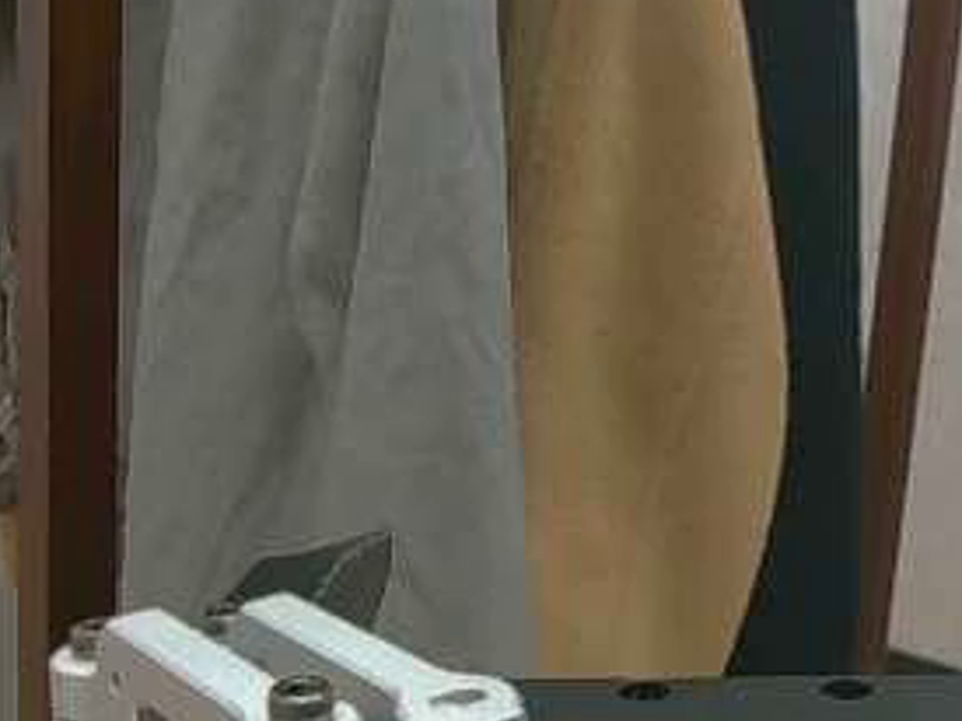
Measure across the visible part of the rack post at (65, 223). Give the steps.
Real size: about 4.5 cm
Edge pixels: (18, 223), (116, 224)
Apparent size = sqrt((116 - 18)^2 + (224 - 223)^2) = 98 px
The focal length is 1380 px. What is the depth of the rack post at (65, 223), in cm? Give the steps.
Depth = focal length * real size / apparent size = 1380 * 4.5 / 98 = 63.4 cm
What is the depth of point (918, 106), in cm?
118.0
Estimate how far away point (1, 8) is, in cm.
76.2
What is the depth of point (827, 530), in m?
0.717
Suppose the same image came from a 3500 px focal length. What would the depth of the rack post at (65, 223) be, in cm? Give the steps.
Depth = focal length * real size / apparent size = 3500 * 4.5 / 98 = 160.7 cm
